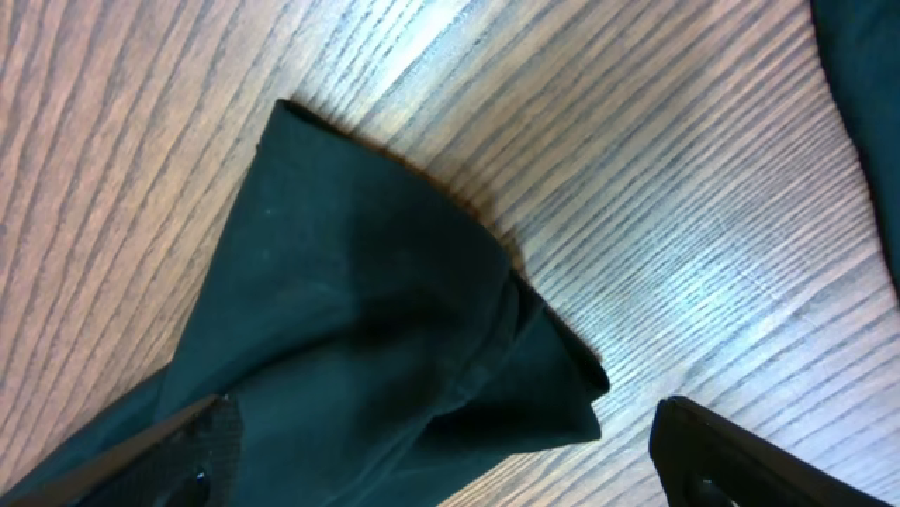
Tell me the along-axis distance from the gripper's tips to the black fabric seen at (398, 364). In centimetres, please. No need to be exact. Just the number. 8
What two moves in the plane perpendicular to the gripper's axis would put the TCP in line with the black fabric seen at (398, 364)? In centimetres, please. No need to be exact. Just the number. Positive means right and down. -2, 5
